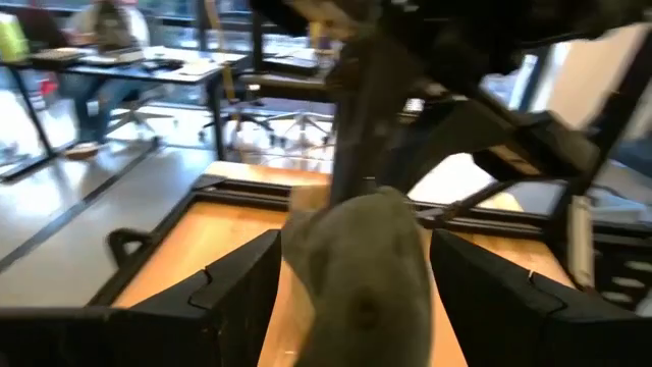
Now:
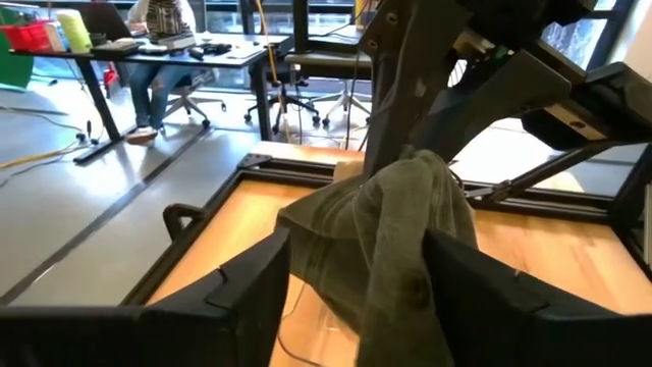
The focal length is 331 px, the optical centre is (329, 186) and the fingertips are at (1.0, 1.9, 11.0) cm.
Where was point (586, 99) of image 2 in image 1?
[525, 140]
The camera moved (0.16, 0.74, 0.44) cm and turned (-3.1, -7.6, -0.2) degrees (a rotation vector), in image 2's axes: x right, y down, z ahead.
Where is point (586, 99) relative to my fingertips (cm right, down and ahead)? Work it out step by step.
Same point in image 1: (525, 140)
Lens distortion: small, but the point shifts too little to triangulate reliably
Depth by eye ≈ 14.9 cm
Right of the camera ≈ 11.8 cm
Down from the camera ≈ -4.0 cm
From the fingertips = (right, down, depth) − fingertips = (11.8, -4.0, 14.9) − (1.0, 1.9, 11.0) = (10.8, -5.9, 3.9) cm
Is that point where the fingertips would close? no
